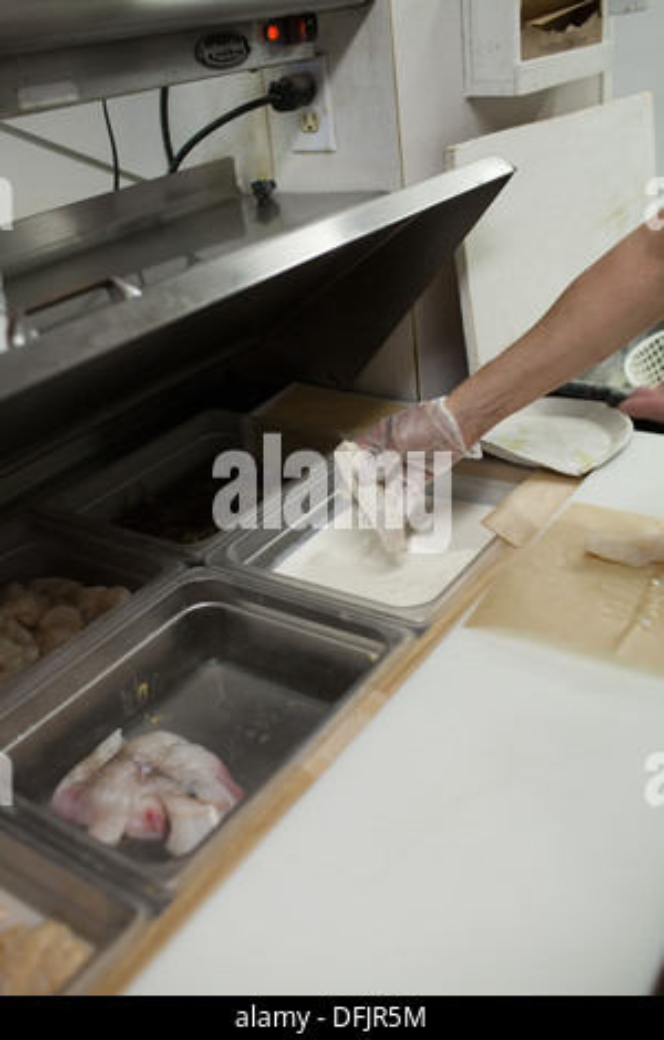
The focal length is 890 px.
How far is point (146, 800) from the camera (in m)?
1.12
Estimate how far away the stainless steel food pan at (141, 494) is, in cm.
173.8
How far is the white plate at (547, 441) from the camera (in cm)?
167.2
